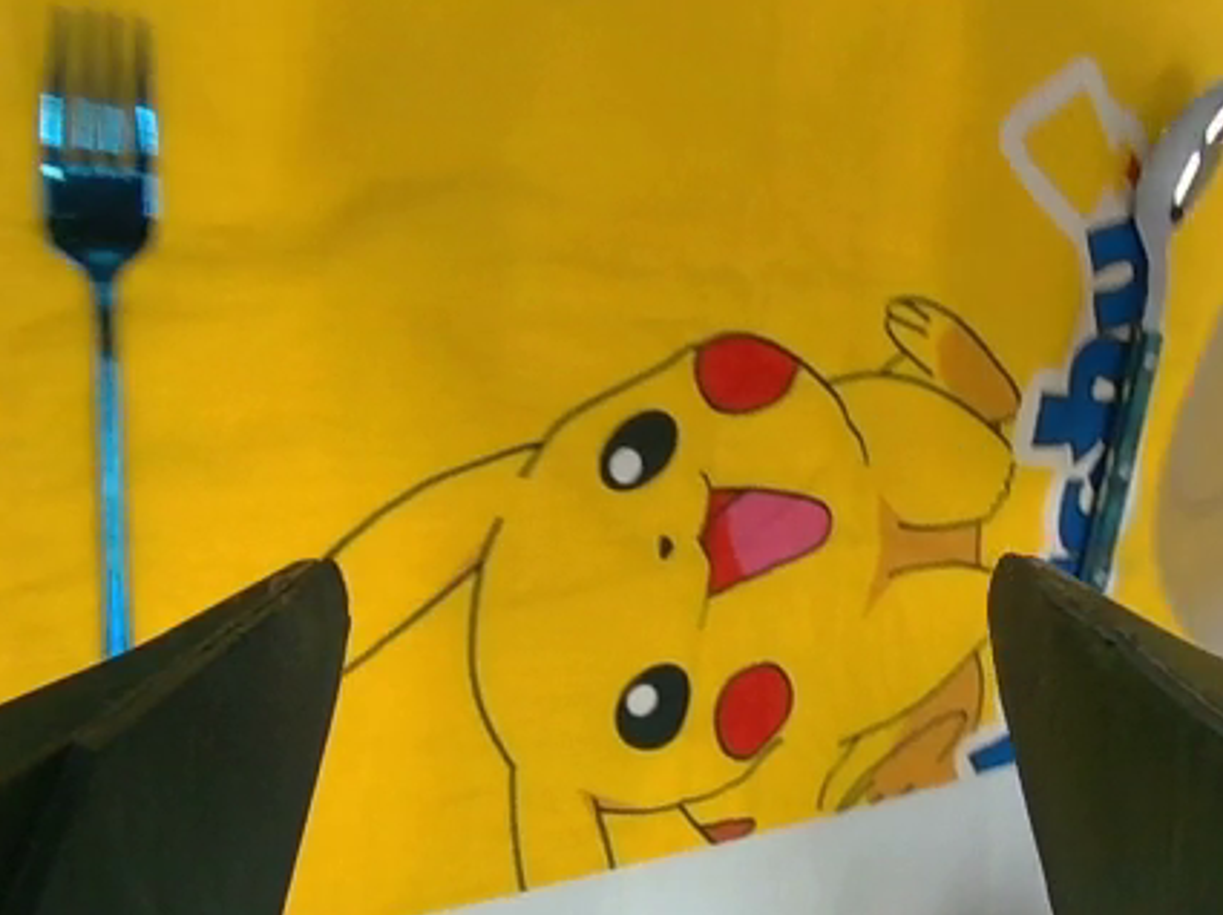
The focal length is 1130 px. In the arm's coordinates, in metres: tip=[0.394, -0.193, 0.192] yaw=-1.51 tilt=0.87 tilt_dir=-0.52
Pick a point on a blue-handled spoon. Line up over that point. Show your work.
Blue-handled spoon: pixel (1138, 369)
Where the gripper would land: (312, 419)
Gap right in the image: about 0.332 m
Gap up in the image: about -0.008 m (measured parallel to the ground, though from here the point appears above the landing spot)
Image right, in the arm's axes = (cos(yaw), sin(yaw)) = (cos(-1.51), sin(-1.51)) = (0.061, -0.998)
Image up, in the arm's axes = (-sin(yaw), cos(yaw)) = (0.998, 0.061)
Move = gap right * image right + gap up * image up = 0.332 * (0.061, -0.998) + (-0.008) * (0.998, 0.061) = (0.012, -0.332) m
Target = tip + move = (0.394, -0.193) + (0.012, -0.332) = (0.406, -0.525) m
Length of the move = sqrt(0.012^2 + (-0.332)^2) = 0.332 m
Lined up already (within 0.02 m)? 0.332 >= 0.02, so no
